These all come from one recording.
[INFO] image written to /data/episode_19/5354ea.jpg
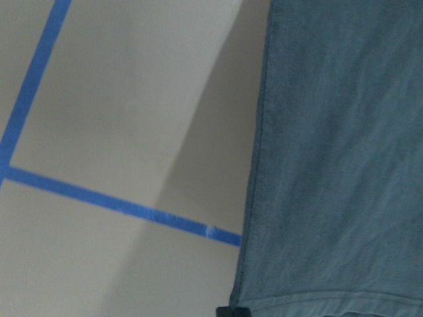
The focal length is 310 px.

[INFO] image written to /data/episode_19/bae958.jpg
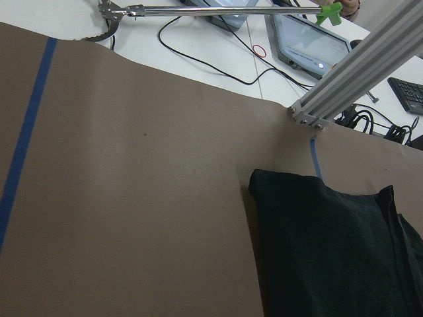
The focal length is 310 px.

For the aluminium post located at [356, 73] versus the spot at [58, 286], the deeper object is the aluminium post located at [356, 73].
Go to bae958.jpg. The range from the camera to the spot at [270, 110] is 502 mm.
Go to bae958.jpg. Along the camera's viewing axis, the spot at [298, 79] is 797 mm out.
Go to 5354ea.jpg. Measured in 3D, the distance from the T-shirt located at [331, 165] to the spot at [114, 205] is 174 mm.
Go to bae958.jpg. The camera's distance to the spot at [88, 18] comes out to 569 mm.
